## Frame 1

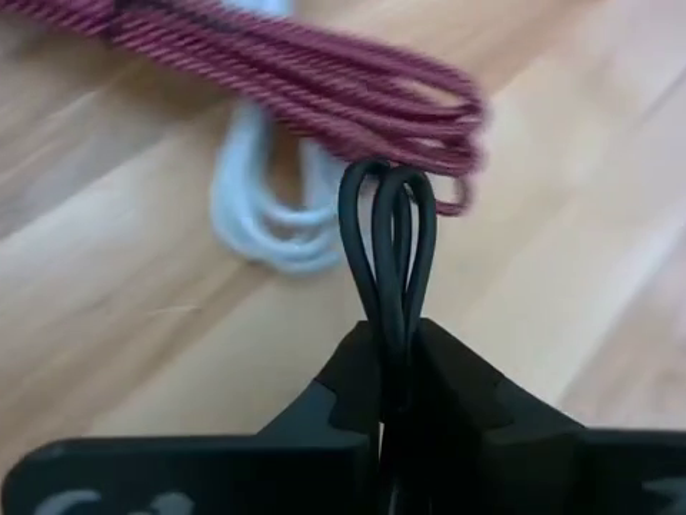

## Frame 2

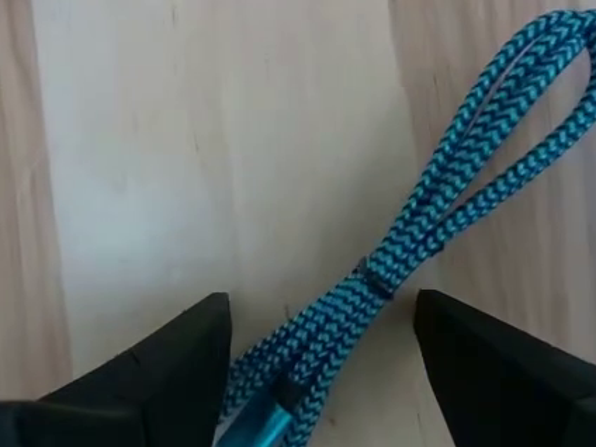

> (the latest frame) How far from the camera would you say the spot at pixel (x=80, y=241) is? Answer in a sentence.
I'd estimate 11.0 centimetres.
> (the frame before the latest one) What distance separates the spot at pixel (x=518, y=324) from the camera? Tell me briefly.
Maybe 14.3 centimetres.
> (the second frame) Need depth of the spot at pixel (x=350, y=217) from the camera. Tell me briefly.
About 11.4 centimetres from the camera.
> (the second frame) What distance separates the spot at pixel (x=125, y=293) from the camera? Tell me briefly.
Estimated at 11.0 centimetres.
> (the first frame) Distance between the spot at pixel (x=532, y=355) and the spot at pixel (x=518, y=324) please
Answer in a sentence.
The distance is about 1.1 centimetres.
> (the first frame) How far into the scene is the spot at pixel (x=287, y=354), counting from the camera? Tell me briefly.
Maybe 11.7 centimetres.
